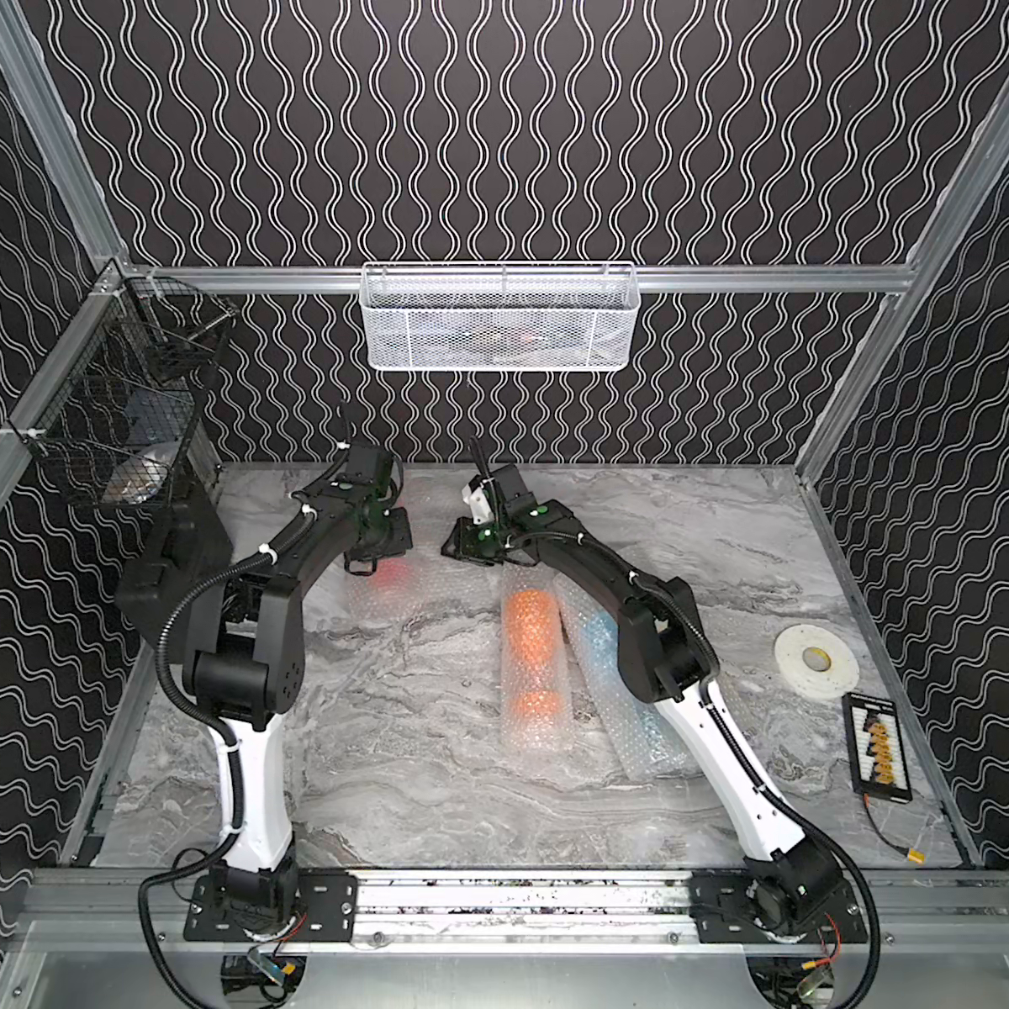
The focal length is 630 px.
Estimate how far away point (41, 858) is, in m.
0.80
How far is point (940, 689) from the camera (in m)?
0.91
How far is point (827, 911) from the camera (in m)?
0.76
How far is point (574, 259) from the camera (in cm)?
95.6
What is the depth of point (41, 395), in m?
0.76
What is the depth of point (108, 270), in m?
0.91
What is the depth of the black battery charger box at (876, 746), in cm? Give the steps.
Real span ≈ 13.8 cm
Edge pixels: (868, 695), (883, 796)
Apparent span = √((883 − 868)² + (796 − 695)²) = 102 px
Depth = focal length × real span / apparent span = 630 × 13.8 / 102 = 85.2 cm
